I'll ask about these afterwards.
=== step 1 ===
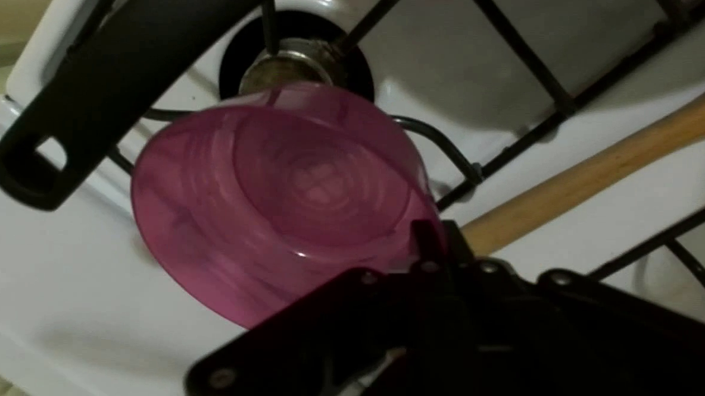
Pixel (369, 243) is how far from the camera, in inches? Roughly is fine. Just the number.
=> 8
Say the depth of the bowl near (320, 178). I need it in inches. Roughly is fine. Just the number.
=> 8
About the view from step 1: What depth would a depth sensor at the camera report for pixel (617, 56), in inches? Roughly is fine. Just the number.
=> 9
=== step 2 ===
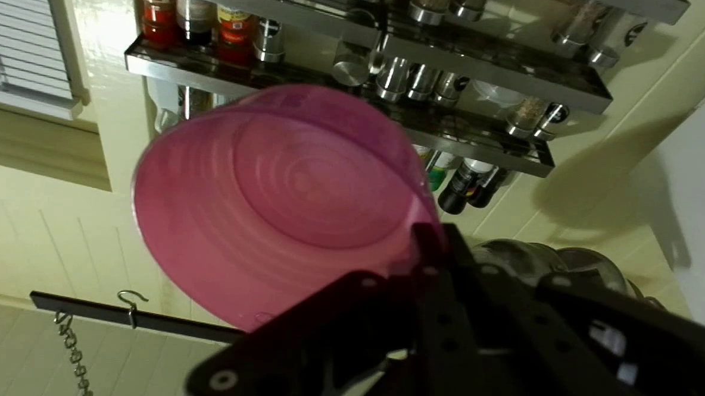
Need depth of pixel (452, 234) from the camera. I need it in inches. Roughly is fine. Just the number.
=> 6
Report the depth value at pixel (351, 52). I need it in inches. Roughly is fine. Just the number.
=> 22
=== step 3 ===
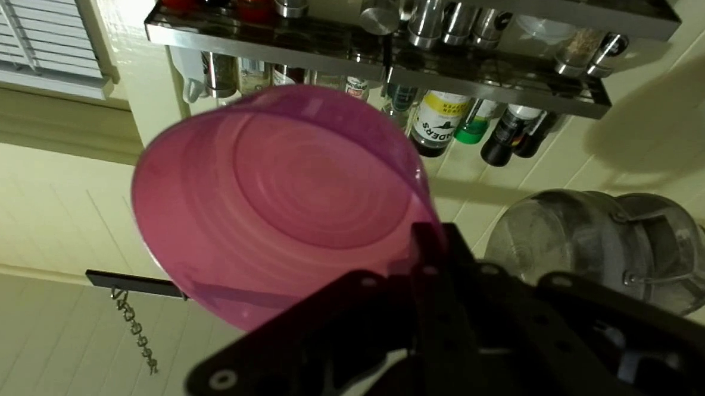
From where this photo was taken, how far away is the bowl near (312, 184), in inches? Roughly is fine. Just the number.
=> 8
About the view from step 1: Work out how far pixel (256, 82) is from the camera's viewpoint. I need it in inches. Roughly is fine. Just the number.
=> 10
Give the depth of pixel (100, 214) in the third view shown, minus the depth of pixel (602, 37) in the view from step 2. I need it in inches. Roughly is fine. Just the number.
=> 25
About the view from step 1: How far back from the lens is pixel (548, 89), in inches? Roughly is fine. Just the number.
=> 9
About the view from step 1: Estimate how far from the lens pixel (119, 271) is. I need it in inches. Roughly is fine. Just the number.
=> 12
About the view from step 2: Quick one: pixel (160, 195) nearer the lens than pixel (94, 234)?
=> yes
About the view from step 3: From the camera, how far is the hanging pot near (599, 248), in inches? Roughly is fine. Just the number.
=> 21
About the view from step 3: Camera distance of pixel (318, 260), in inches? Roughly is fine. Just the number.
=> 9
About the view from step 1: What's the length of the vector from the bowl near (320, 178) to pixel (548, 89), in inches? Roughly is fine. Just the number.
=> 5
